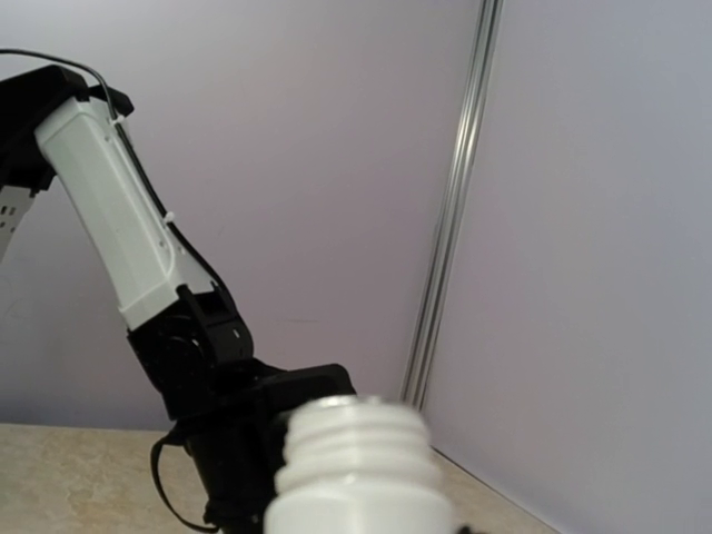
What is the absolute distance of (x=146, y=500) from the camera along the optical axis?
1.932ft

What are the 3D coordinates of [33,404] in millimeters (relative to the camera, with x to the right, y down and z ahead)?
(-453, 196, 738)

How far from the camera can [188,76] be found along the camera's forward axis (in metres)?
0.780

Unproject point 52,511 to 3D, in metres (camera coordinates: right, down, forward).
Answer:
(-0.306, 0.251, 0.517)

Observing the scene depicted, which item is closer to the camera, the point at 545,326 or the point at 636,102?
the point at 636,102

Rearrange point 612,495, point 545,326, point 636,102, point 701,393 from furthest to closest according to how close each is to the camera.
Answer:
point 545,326
point 636,102
point 612,495
point 701,393

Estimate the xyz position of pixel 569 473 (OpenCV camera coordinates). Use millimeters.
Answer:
(308, 290, 744)

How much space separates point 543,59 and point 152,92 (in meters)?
0.625

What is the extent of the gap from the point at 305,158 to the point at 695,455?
69.0cm

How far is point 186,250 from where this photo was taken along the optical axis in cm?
41.2

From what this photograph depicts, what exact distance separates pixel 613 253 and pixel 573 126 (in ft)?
0.707

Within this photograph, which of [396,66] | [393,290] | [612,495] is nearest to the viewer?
[612,495]

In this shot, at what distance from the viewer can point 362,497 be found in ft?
0.262

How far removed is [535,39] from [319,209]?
474 millimetres

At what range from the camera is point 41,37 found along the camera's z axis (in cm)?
67.3

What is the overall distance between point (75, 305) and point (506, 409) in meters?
0.669

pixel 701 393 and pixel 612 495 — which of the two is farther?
pixel 612 495

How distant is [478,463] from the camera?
0.902 meters

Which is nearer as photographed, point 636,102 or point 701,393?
point 701,393

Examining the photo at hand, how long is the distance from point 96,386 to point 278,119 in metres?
0.486

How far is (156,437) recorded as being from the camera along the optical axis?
760 mm

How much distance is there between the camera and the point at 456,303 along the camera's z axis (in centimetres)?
101.3

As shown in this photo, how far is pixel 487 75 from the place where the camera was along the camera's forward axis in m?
1.010
